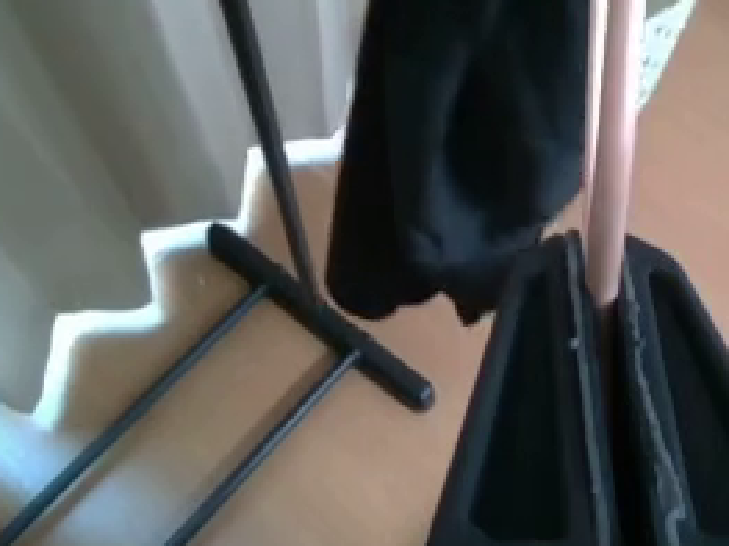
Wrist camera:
Distance of pixel column 713, row 151 from the lens? [cm]
Answer:
138
Which one is farther, camera-wise: pixel column 647, row 184 or pixel column 1, row 109?
Answer:
pixel column 647, row 184
Give me the range from the camera to pixel column 666, row 151. [cm]
Answer:
139
